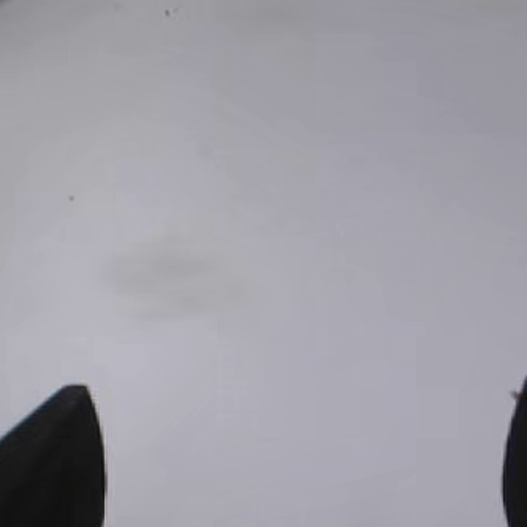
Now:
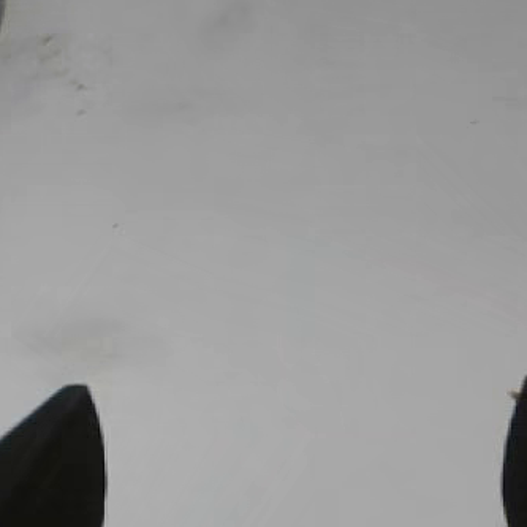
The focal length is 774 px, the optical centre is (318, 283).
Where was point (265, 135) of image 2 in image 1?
[411, 15]
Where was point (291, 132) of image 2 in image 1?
[443, 15]
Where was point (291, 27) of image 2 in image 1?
out of view
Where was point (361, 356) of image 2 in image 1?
[491, 308]
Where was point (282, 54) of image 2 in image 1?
out of view
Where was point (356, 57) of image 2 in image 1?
out of view
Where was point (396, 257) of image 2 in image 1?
out of view
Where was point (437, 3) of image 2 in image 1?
out of view
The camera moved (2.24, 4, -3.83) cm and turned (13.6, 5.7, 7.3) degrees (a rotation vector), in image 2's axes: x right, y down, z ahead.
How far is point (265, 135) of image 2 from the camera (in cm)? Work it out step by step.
Match in image 1: (411, 15)
Lens distortion: small
Corrected for the turn = (411, 15) rotated by (-13.6, -5.7, -7.3) degrees = (309, 205)
Disparity in y = 205 - 135 = 70 px
Pixels from centre = 205 - 283 = -78 px
Depth = (focal length × move down - pixels from centre × move ahead) / disparity = (774 × 4 - (-78) × (-3.83)) / 70 = (3096 - 298.74) / 70 = 2797.26 / 70 = 40.0 cm
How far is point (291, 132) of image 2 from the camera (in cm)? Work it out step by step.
Match in image 1: (443, 15)
Lens distortion: small
Corrected for the turn = (443, 15) rotated by (-13.6, -5.7, -7.3) degrees = (339, 202)
Disparity in y = 202 - 132 = 70 px
Pixels from centre = 202 - 283 = -81 px
Depth = (focal length × move down - pixels from centre × move ahead) / disparity = (774 × 4 - (-81) × (-3.83)) / 70 = (3096 - 310.23) / 70 = 2785.77 / 70 = 39.8 cm
